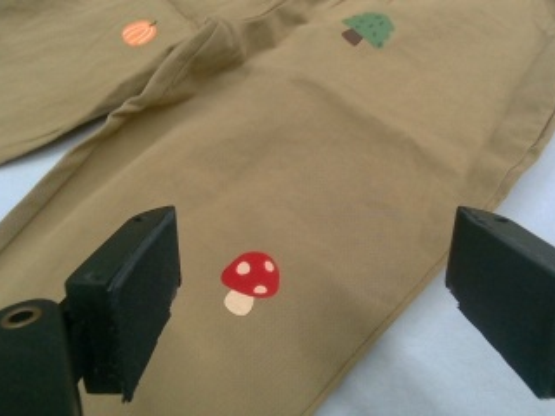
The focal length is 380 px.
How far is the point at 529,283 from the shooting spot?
0.07 meters

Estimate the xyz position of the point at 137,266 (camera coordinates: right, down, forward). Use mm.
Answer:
(-27, 11, 74)

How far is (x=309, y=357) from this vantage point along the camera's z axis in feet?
0.47

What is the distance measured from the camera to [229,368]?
142 millimetres

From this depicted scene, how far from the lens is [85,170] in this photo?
7.66 inches

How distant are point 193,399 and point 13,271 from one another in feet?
0.33

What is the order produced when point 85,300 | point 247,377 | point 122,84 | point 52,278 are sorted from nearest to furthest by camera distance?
point 85,300
point 247,377
point 52,278
point 122,84

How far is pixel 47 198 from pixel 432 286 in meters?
0.18

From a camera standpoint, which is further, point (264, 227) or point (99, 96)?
point (99, 96)

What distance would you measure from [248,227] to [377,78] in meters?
0.11

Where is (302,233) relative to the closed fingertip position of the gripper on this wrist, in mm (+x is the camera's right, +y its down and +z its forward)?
(2, 5, 59)

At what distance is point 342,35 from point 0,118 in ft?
0.68

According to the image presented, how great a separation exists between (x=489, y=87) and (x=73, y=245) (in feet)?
0.77

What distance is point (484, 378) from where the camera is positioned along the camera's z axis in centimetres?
13.4

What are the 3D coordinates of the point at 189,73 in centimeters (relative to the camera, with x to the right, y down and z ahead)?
(-4.8, -7.4, 20.6)

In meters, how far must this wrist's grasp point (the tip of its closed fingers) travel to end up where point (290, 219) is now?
0.06

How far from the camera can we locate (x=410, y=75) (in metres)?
0.22

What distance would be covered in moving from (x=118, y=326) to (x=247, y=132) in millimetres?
145

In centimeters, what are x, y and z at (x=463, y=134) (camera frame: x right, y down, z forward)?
(9.7, -3.9, 19.6)

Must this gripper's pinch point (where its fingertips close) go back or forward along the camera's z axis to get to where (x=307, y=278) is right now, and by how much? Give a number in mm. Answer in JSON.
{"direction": "forward", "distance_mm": 47}

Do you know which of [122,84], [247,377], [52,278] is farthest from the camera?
[122,84]

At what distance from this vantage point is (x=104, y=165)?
19.6 cm

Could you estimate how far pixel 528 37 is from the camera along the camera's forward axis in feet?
0.74

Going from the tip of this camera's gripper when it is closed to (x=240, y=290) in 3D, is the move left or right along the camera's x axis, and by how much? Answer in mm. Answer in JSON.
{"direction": "left", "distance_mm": 25}

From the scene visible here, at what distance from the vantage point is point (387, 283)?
156mm

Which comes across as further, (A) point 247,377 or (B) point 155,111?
(B) point 155,111

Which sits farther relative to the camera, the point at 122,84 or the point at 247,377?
the point at 122,84
